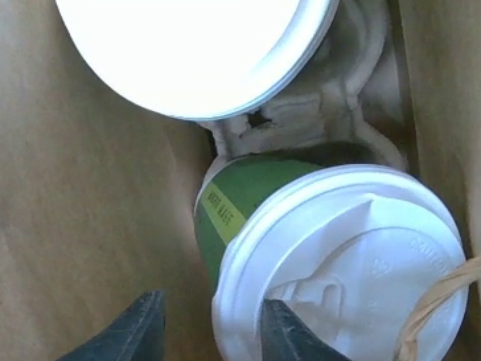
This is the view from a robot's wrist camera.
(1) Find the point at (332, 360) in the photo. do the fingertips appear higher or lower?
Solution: higher
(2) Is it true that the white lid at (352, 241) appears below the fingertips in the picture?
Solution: no
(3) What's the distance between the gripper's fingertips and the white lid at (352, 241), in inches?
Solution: 1.7 in
